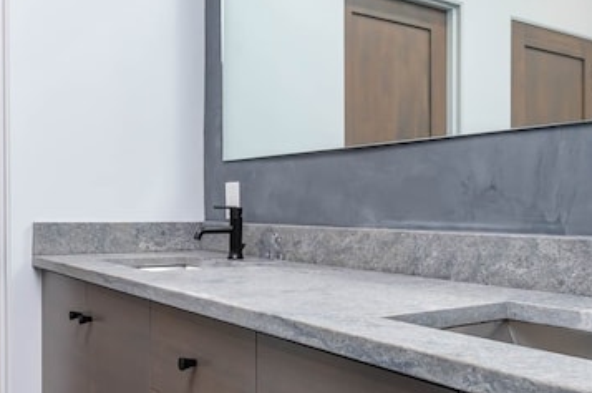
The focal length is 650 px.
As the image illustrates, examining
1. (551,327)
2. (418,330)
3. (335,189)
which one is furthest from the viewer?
(335,189)

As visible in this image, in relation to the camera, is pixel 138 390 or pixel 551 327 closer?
pixel 551 327

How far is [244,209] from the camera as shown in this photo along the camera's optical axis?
2.18m

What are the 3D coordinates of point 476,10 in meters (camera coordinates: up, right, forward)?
(0.42, 0.41, 1.47)

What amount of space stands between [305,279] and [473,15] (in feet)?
2.31

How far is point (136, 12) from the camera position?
2.23 meters

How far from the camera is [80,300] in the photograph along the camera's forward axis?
1710 mm

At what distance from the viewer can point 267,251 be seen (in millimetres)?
2002

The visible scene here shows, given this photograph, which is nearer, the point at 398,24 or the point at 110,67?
the point at 398,24

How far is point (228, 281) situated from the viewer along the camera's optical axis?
1.36m

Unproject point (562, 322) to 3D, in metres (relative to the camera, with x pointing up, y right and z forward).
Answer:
(-0.20, 0.42, 1.01)

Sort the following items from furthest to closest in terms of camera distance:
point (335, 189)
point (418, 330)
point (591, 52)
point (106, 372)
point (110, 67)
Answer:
point (110, 67)
point (335, 189)
point (106, 372)
point (591, 52)
point (418, 330)

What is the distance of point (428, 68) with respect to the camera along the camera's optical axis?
1584 mm

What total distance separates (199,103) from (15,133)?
654 millimetres

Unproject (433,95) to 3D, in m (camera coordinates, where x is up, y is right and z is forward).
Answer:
(0.24, 0.33, 1.56)

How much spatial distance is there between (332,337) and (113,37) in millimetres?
1663

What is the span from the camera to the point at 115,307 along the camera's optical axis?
151 centimetres

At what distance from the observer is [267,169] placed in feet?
6.85

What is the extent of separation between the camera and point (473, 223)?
143 centimetres

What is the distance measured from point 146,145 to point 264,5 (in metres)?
0.61

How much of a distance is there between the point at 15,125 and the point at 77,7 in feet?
1.43

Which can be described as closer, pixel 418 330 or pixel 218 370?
pixel 418 330

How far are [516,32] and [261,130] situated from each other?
98 centimetres
